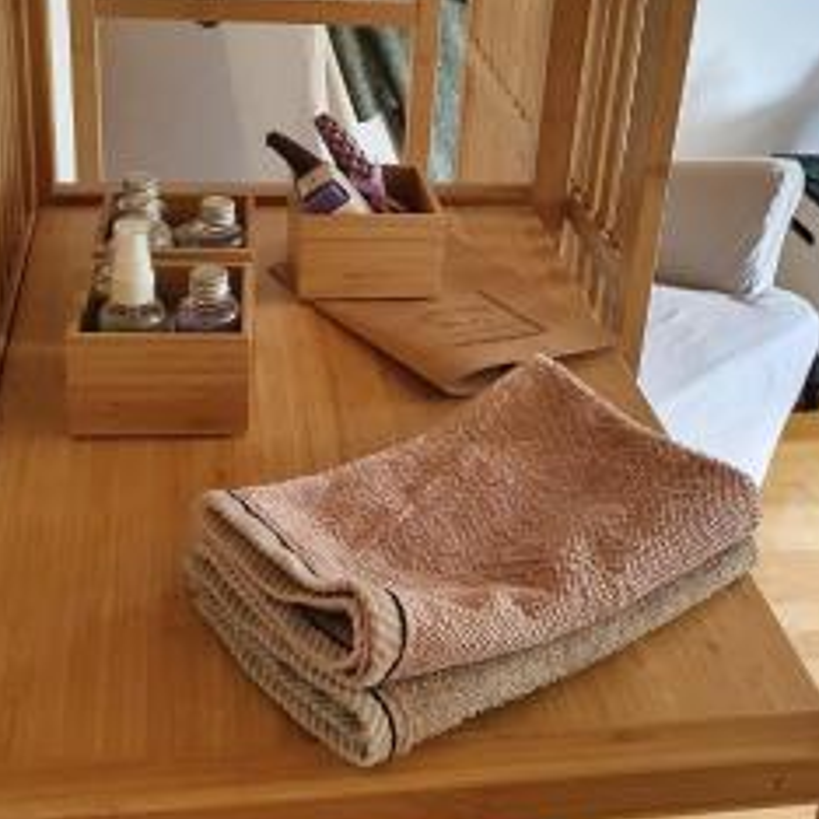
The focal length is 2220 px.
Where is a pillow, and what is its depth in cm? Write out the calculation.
Location: (729, 222)
Endpoints: (677, 285), (782, 159)
Size in pixels = sqrt((782 - 677)^2 + (285 - 159)^2) = 164 px
True size: about 31.1 cm
Depth = focal length * true size / size in pixels = 2220 * 31.1 / 164 = 421.0 cm
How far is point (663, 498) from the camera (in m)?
2.121
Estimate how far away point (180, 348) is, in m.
2.236
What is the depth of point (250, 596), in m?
2.027
